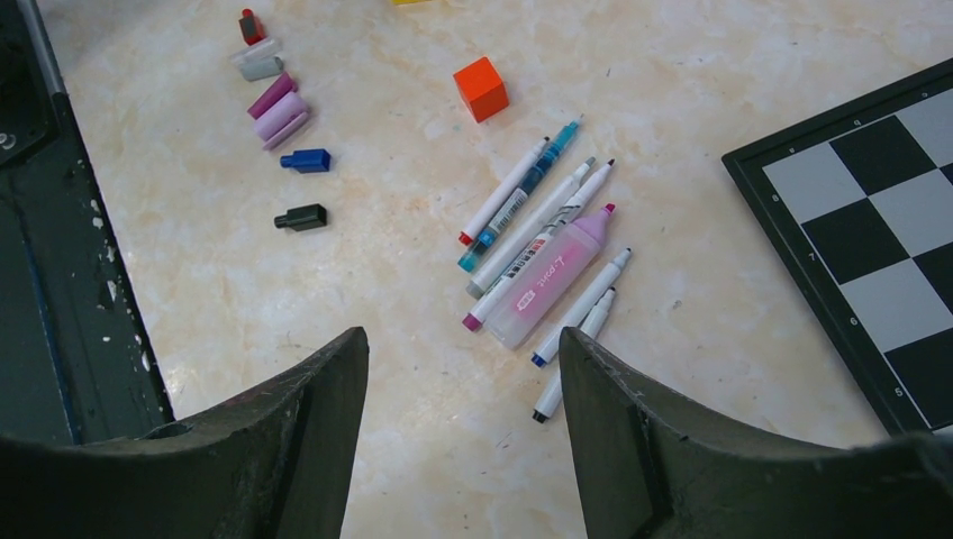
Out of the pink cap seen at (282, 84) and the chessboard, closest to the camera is the chessboard.
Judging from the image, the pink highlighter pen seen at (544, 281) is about 0.10 meters long.
